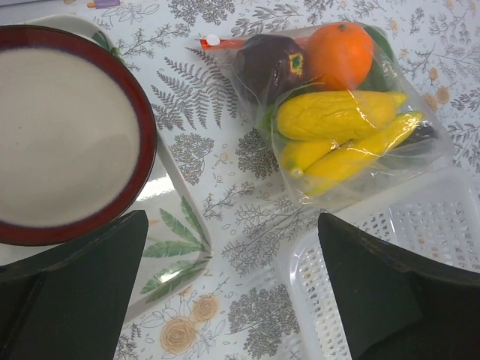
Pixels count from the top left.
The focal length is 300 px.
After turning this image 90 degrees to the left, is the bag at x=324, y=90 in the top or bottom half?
Top.
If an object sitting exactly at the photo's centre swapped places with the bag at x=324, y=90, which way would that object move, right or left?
Right.
